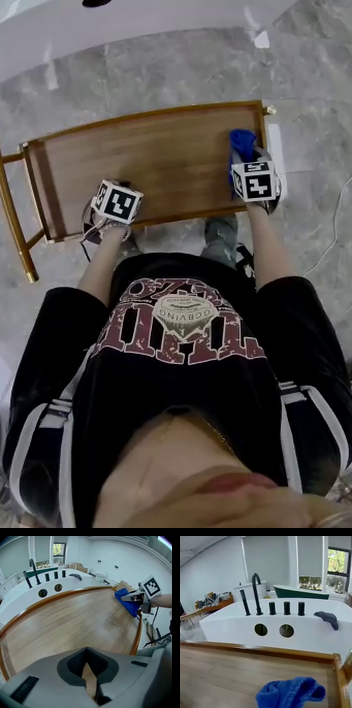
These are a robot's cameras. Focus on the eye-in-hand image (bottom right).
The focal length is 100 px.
The depth of the grey rag located at (331, 617) is fifty-eight centimetres.
The distance of the grey rag located at (331, 617) from the white bathtub located at (286, 627) is about thirty-one centimetres.
Measured from the camera, the white bathtub located at (286, 627) is seventy-three centimetres away.
In this photo, of pixel (307, 604) and pixel (310, 597), the one closer to the camera is pixel (307, 604).
The distance from the camera to pixel (198, 648) is twenty-seven centimetres.
